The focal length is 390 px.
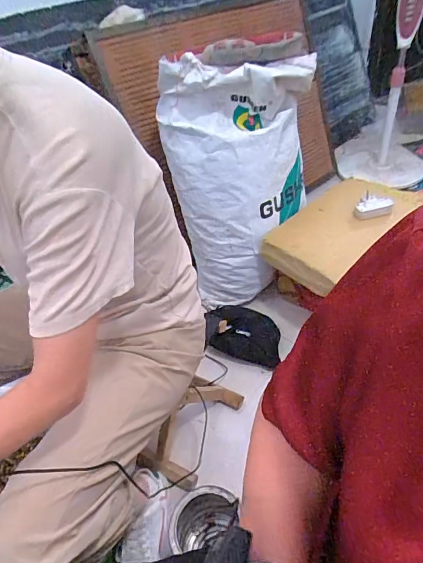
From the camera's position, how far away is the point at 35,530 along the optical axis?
1.450 feet

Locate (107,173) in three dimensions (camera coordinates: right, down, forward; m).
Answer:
(-0.113, -0.117, 0.427)

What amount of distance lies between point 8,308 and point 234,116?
2.338ft

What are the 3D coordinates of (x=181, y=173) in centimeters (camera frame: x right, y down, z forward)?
(-8.1, -28.9, 105.0)

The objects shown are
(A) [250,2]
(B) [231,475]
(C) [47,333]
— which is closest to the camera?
(C) [47,333]

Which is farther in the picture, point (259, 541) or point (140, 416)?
point (140, 416)

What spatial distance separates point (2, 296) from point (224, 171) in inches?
22.93

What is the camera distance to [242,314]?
1.084 m

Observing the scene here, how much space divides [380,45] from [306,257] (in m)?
1.663

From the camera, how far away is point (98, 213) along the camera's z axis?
1.349 ft

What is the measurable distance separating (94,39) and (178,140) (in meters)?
0.374

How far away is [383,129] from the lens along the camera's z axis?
1.854 metres

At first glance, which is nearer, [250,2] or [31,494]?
[31,494]

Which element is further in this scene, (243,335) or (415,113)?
(415,113)

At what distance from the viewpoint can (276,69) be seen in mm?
886

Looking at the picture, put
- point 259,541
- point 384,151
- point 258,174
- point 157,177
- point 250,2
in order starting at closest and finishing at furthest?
point 259,541, point 157,177, point 258,174, point 250,2, point 384,151

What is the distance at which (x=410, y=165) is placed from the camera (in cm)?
159.2

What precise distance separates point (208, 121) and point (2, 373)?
29.28 inches

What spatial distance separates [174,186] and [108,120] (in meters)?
0.619

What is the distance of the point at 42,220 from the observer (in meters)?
0.380

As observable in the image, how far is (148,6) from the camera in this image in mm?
1185

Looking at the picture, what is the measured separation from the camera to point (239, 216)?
1048mm

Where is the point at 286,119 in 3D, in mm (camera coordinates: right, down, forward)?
(187, -404, 979)
